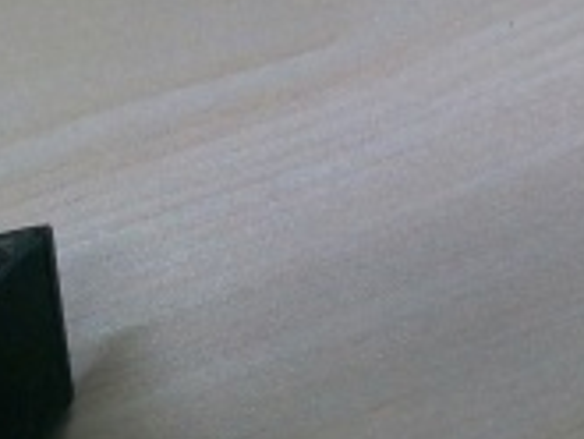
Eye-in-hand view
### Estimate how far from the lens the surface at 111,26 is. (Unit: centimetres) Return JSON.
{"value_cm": 13.0}

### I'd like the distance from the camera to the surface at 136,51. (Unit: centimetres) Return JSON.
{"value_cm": 12.7}

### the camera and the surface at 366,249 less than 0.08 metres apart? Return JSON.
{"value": false}

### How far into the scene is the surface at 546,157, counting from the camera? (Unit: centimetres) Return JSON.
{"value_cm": 11.1}

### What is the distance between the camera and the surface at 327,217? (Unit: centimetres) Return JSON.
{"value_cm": 11.0}

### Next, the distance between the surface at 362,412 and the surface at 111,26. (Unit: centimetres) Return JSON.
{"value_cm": 7.6}

